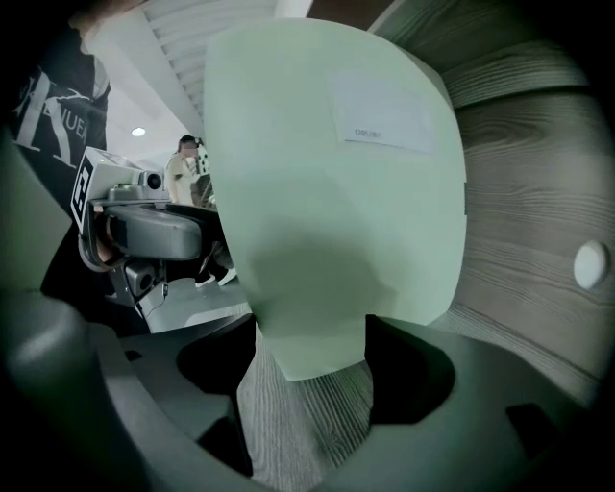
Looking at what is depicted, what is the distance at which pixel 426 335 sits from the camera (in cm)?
4.7

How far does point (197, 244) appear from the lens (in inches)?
2.70

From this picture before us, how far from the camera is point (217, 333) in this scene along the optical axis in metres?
0.054

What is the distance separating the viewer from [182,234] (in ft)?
0.203
